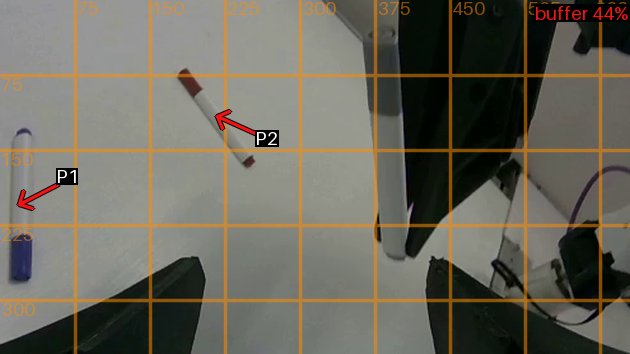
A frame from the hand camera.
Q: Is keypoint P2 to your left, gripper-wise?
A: Yes.
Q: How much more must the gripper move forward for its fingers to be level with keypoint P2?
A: 32.4 cm.
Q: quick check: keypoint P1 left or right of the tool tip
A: Left.
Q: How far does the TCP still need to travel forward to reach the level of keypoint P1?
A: 15.3 cm.
